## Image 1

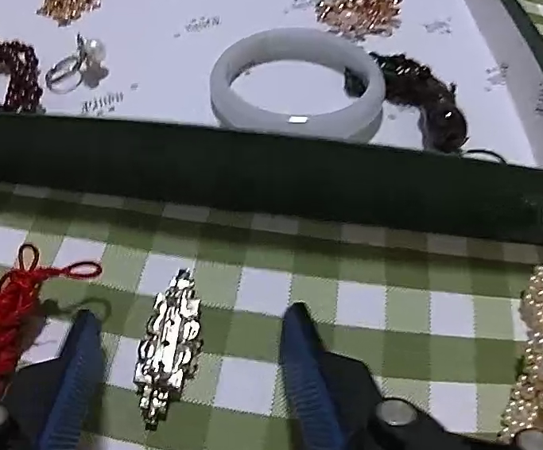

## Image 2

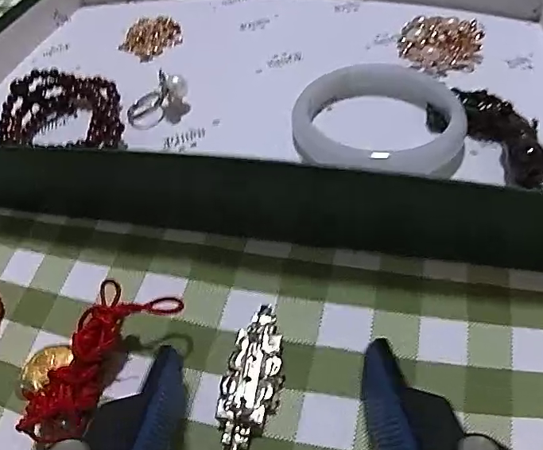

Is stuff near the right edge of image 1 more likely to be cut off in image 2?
yes
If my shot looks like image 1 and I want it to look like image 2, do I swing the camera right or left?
left
